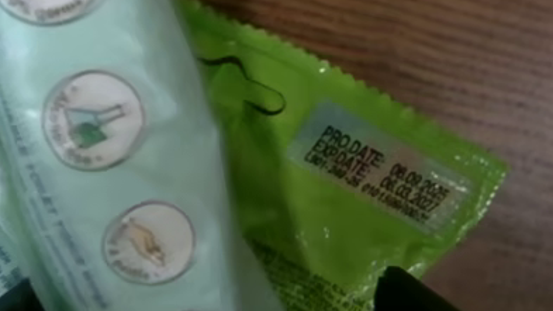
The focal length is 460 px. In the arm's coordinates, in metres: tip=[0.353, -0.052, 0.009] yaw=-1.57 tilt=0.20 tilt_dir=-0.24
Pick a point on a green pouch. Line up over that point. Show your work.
Green pouch: pixel (365, 187)
Where the gripper would land: (215, 293)
Error right in the image: about 0.037 m
Error up in the image: about 0.016 m
Image right, in the arm's axes = (cos(yaw), sin(yaw)) = (cos(-1.57), sin(-1.57)) = (0.001, -1.000)
Image up, in the arm's axes = (-sin(yaw), cos(yaw)) = (1.000, 0.001)
Move = error right * image right + error up * image up = 0.037 * (0.001, -1.000) + 0.016 * (1.000, 0.001) = (0.016, -0.037) m
Goal = tip + move = (0.353, -0.052) + (0.016, -0.037) = (0.369, -0.089) m
Distance to move = sqrt(0.016^2 + (-0.037)^2) = 0.040 m
Lined up before moving (within 0.02 m)? 0.040 >= 0.02, so no
